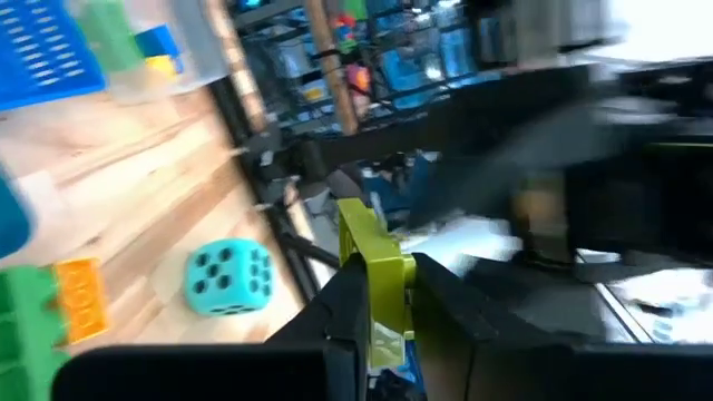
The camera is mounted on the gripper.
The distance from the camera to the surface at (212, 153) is 55.3 cm.
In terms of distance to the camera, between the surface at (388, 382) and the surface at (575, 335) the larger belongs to the surface at (388, 382).
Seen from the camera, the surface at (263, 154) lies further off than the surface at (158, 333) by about 27.0 cm.
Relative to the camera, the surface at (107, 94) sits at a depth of 38.4 cm.
